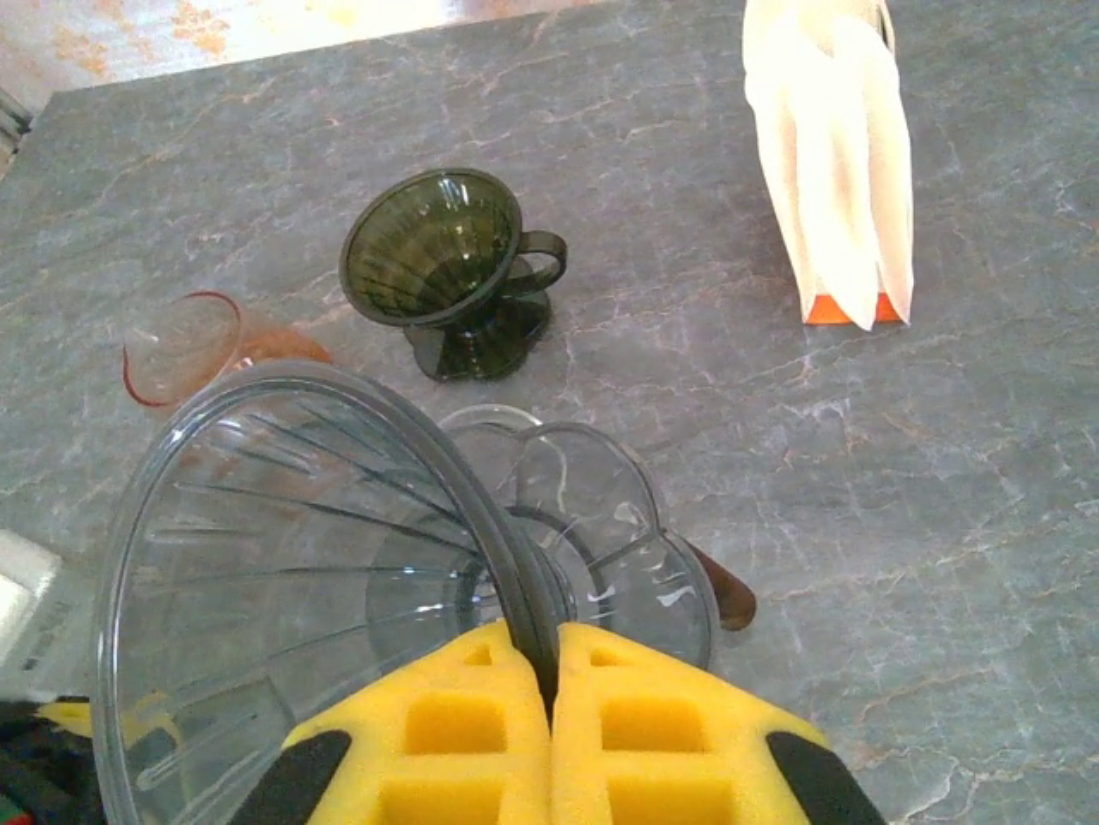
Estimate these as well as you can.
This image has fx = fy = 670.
(1) What is the distance between the camera and the dark green dripper @ (x=450, y=265) in inches?
Solution: 16.1 inches
(2) Measure the width of the dark green dripper @ (x=450, y=265) from the image. Measure in inches.
Solution: 4.8 inches
(3) So how far away from us is the orange dripper @ (x=193, y=342) in this picture in inches?
Solution: 14.6 inches
